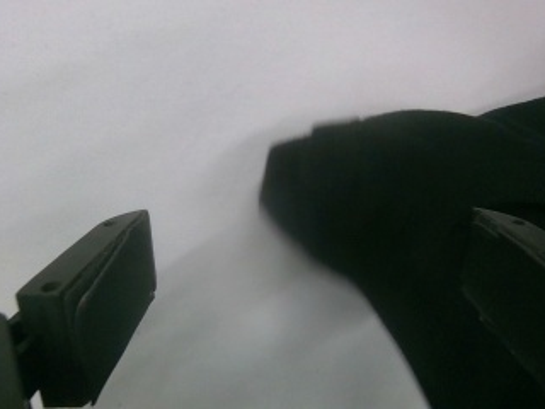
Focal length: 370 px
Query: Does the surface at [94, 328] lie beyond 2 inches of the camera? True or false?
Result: true
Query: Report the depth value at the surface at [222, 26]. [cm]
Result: approx. 17.5 centimetres
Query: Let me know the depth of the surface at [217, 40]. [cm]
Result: approx. 17.2 centimetres
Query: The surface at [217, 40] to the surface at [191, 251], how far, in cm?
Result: approx. 10.1 centimetres
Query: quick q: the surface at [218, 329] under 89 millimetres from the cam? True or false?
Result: false
